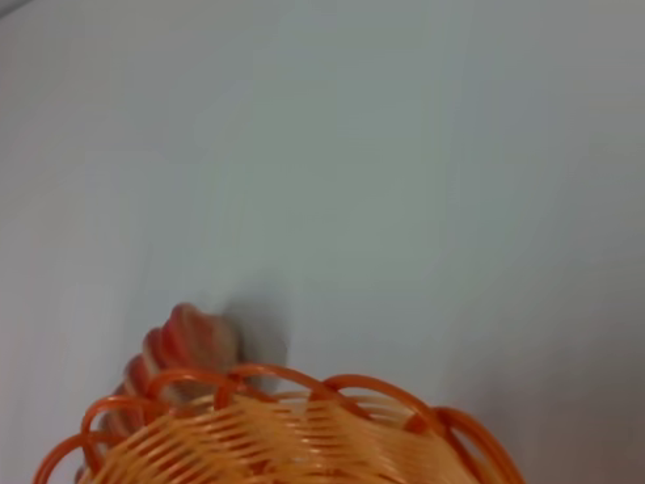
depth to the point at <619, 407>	0.24m.
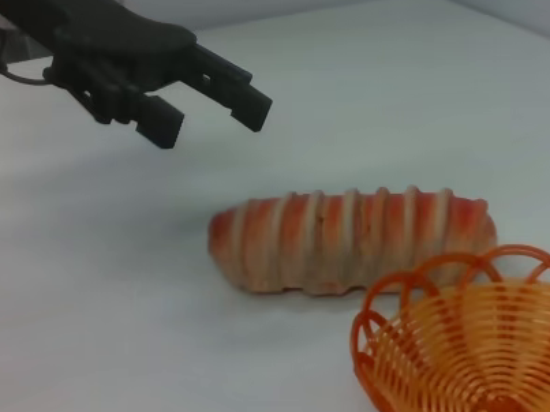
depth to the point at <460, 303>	0.35m.
